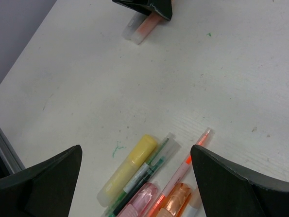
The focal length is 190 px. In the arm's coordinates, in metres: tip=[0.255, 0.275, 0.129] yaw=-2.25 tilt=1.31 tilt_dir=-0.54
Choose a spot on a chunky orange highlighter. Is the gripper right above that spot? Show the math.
Chunky orange highlighter: at (170, 216)
Going straight down, the gripper lands at: (179, 165)
Offset right in the image ≈ -0.013 m
Offset up in the image ≈ -0.059 m
Image right, in the arm's axes = (cos(yaw), sin(yaw)) = (cos(-2.25), sin(-2.25)) = (-0.628, -0.778)
Image up, in the arm's axes = (-sin(yaw), cos(yaw)) = (0.778, -0.628)
Move = offset right × image right + offset up × image up = -0.013 × (-0.628, -0.778) + (-0.059) × (0.778, -0.628) = (-0.038, 0.047) m
New position = tip + move = (0.255, 0.275) + (-0.038, 0.047) = (0.217, 0.322) m
Length of the move = √((-0.038)² + 0.047²) = 0.060 m
Lined up (within 0.02 m)? 0.060 ≥ 0.02, so no
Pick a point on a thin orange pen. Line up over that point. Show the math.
Thin orange pen: at (184, 163)
Going straight down, the gripper lands at: (179, 165)
Offset right in the image ≈ 0.008 m
Offset up in the image ≈ 0.001 m
Image right, in the arm's axes = (cos(yaw), sin(yaw)) = (cos(-2.25), sin(-2.25)) = (-0.628, -0.778)
Image up, in the arm's axes = (-sin(yaw), cos(yaw)) = (0.778, -0.628)
Move = offset right × image right + offset up × image up = 0.008 × (-0.628, -0.778) + 0.001 × (0.778, -0.628) = (-0.004, -0.007) m
New position = tip + move = (0.255, 0.275) + (-0.004, -0.007) = (0.251, 0.268) m
Length of the move = √((-0.004)² + (-0.007)²) = 0.008 m
Lined up before the move (within 0.02 m)? 0.008 < 0.02, so yes
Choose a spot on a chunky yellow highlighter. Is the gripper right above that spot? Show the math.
Chunky yellow highlighter: at (126, 168)
Going straight down, the gripper lands at: (179, 165)
Offset right in the image ≈ -0.070 m
Offset up in the image ≈ 0.000 m
Image right, in the arm's axes = (cos(yaw), sin(yaw)) = (cos(-2.25), sin(-2.25)) = (-0.628, -0.778)
Image up, in the arm's axes = (-sin(yaw), cos(yaw)) = (0.778, -0.628)
Move = offset right × image right + offset up × image up = -0.070 × (-0.628, -0.778) + 0.000 × (0.778, -0.628) = (0.044, 0.054) m
New position = tip + move = (0.255, 0.275) + (0.044, 0.054) = (0.299, 0.329) m
Length of the move = √(0.044² + 0.054²) = 0.070 m
Lined up (within 0.02 m)? 0.070 ≥ 0.02, so no
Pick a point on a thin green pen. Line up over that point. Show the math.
Thin green pen: at (138, 177)
Going straight down, the gripper lands at: (179, 165)
Offset right in the image ≈ -0.057 m
Offset up in the image ≈ -0.012 m
Image right, in the arm's axes = (cos(yaw), sin(yaw)) = (cos(-2.25), sin(-2.25)) = (-0.628, -0.778)
Image up, in the arm's axes = (-sin(yaw), cos(yaw)) = (0.778, -0.628)
Move = offset right × image right + offset up × image up = -0.057 × (-0.628, -0.778) + (-0.012) × (0.778, -0.628) = (0.026, 0.052) m
New position = tip + move = (0.255, 0.275) + (0.026, 0.052) = (0.281, 0.327) m
Length of the move = √(0.026² + 0.052²) = 0.058 m
Lined up before the move (within 0.02 m)? 0.058 ≥ 0.02, so no
